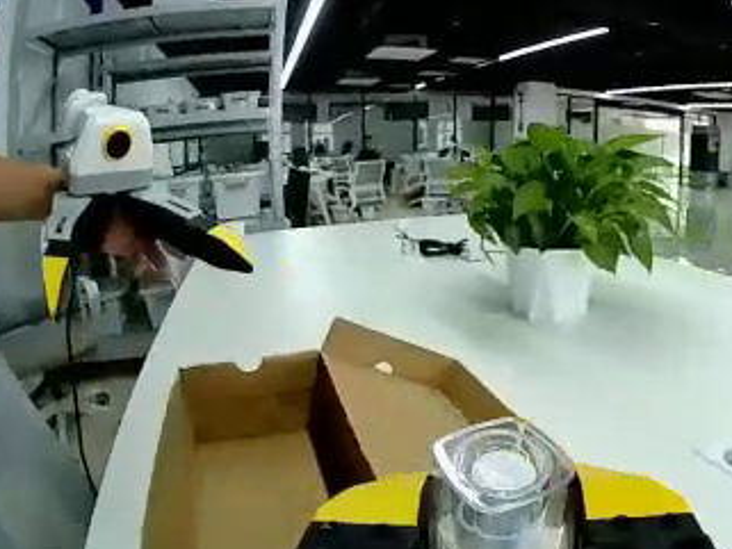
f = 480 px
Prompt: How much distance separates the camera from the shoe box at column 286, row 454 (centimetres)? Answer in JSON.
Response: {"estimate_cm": 46.3}

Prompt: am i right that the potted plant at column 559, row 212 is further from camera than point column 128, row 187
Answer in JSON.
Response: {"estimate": true}

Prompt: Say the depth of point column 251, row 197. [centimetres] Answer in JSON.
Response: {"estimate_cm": 253.2}

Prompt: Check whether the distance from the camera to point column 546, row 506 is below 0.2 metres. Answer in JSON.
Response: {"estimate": true}

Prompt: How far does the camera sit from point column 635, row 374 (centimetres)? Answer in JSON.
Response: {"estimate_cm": 53.8}

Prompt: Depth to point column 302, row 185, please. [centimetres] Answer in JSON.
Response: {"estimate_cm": 300.2}

